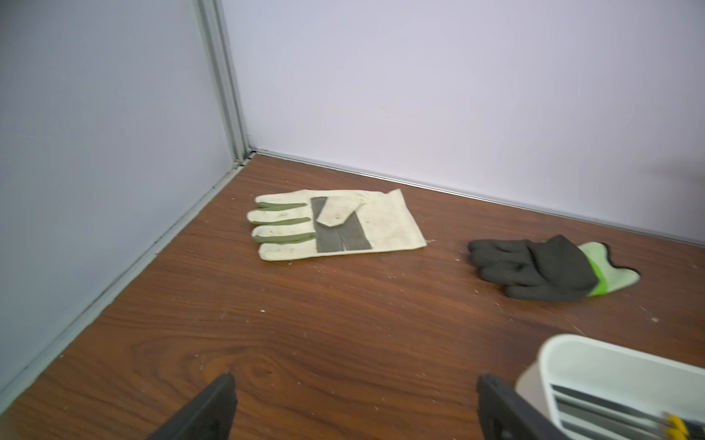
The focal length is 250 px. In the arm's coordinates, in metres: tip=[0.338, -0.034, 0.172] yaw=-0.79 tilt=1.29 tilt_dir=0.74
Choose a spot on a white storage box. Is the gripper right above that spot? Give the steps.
White storage box: at (588, 369)
Going straight down, the gripper lands: below the picture
Error right in the picture ~ 0.242 m
Error up in the picture ~ 0.057 m
Picture right, in the arm's axes = (cos(yaw), sin(yaw)) = (cos(-0.79), sin(-0.79)) = (0.704, -0.710)
Picture up, in the arm's axes = (-sin(yaw), cos(yaw)) = (0.710, 0.704)
Move = error right * picture right + error up * picture up = 0.242 * (0.704, -0.710) + 0.057 * (0.710, 0.704) = (0.211, -0.132) m
Target = tip + move = (0.338, -0.034) + (0.211, -0.132) = (0.549, -0.166) m
Length of the move = sqrt(0.211**2 + (-0.132)**2) = 0.249 m
Lined up (within 0.02 m)? 0.249 >= 0.02, so no
